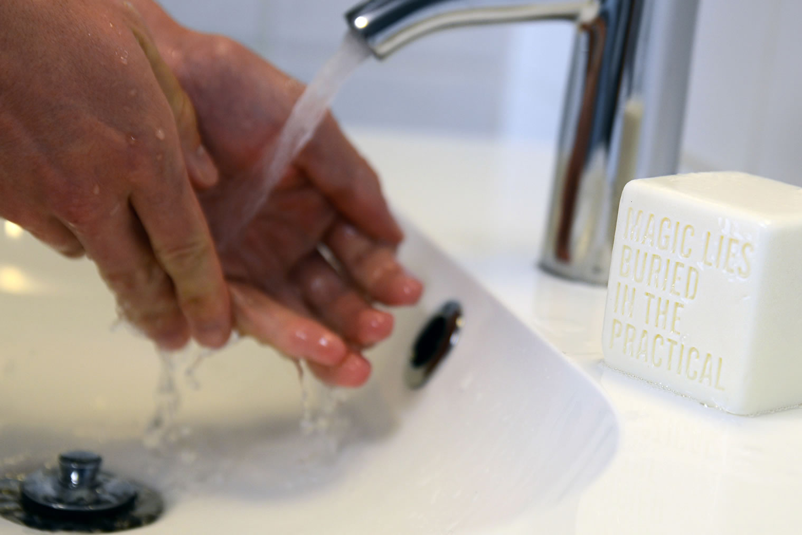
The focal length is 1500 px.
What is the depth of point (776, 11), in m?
0.714
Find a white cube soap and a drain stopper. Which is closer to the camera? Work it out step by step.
White cube soap: pixel (738, 290), depth ~ 49.2 cm
Drain stopper: pixel (77, 488), depth ~ 59.7 cm
Compare the depths: 49.2 < 59.7
Closer: white cube soap
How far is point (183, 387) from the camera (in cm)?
69.2
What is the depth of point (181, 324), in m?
0.633
